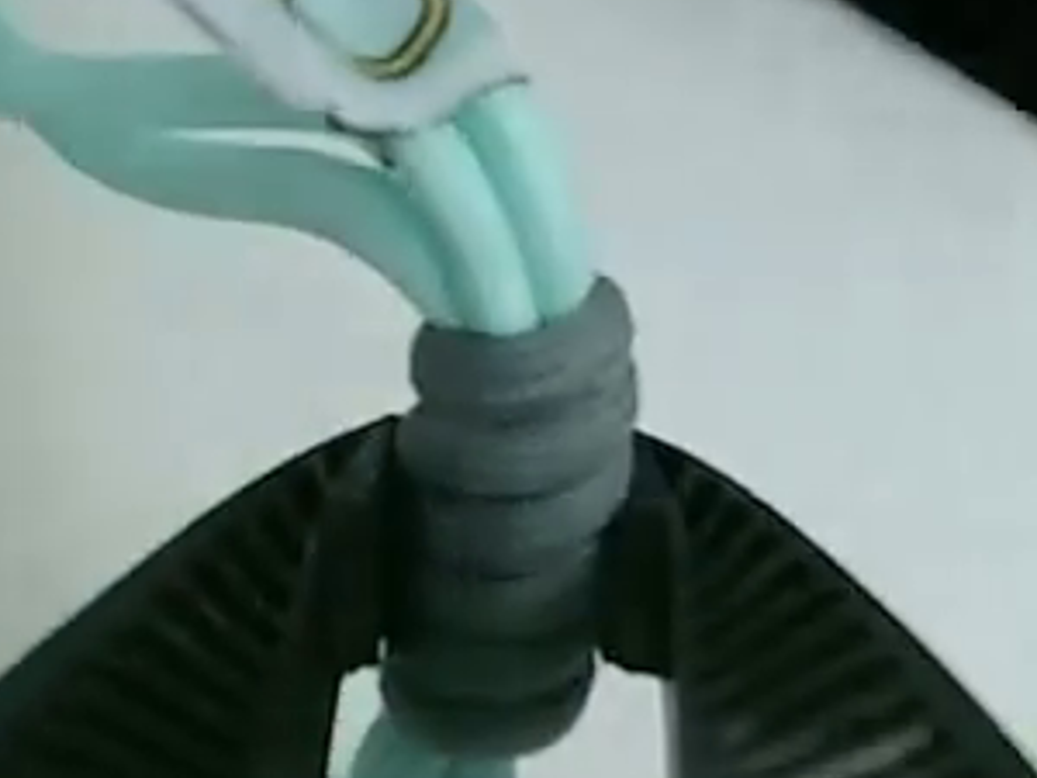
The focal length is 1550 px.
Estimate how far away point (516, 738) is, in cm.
13.1
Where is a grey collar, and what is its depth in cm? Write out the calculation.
Location: (513, 382)
Edges: (405, 511), (609, 522)
Size in the image = √((609 − 405)² + (522 − 511)²) = 204 px
True size ≈ 1.7 cm
Depth = focal length × true size ÷ size in the image = 1550 × 1.7 ÷ 204 = 12.9 cm
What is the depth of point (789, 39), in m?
0.437
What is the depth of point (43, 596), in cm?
34.3
